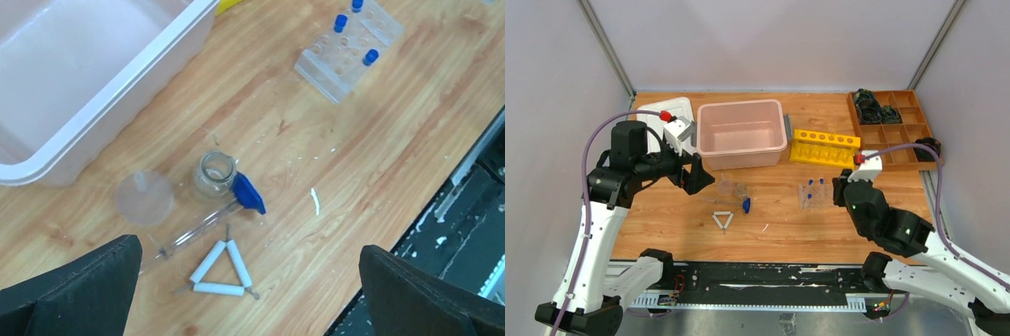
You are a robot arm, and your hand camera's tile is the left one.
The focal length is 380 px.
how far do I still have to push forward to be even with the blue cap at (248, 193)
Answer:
About 0.185 m along the axis.
